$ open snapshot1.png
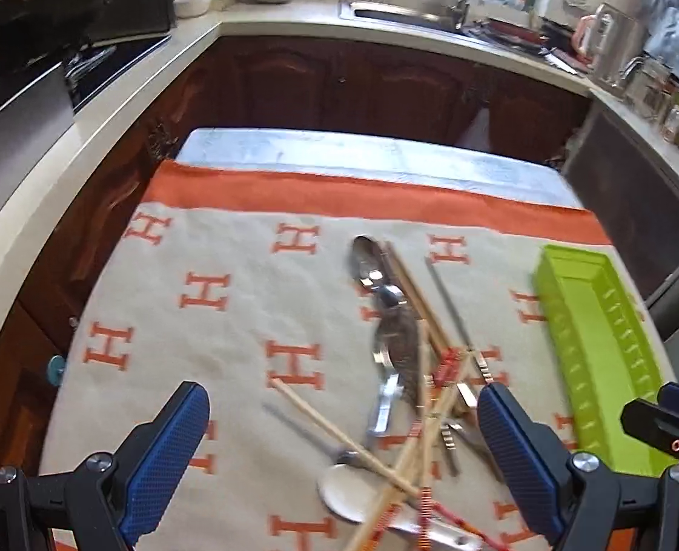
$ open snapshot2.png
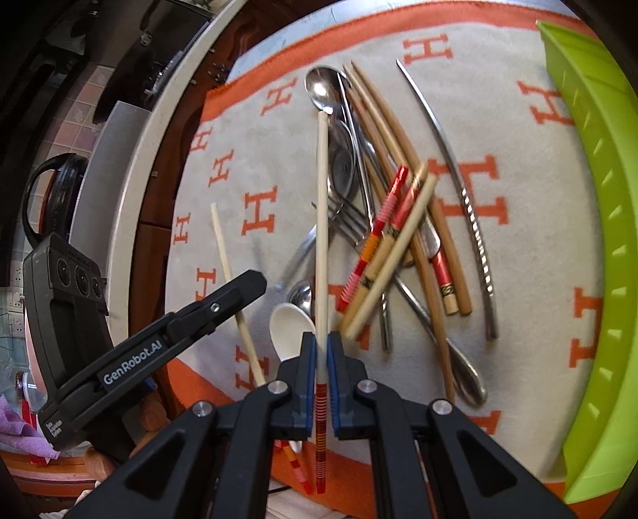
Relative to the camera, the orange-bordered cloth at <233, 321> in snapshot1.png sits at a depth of 0.32 meters.
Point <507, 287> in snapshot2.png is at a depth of 0.10 meters.
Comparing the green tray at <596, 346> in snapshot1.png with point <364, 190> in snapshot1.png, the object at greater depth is point <364, 190> in snapshot1.png.
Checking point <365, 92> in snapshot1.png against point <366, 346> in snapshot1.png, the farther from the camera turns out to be point <365, 92> in snapshot1.png.
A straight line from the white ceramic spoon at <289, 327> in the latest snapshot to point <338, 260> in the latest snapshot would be 0.06 meters long.
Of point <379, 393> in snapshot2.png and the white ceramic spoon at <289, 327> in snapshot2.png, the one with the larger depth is the white ceramic spoon at <289, 327> in snapshot2.png.
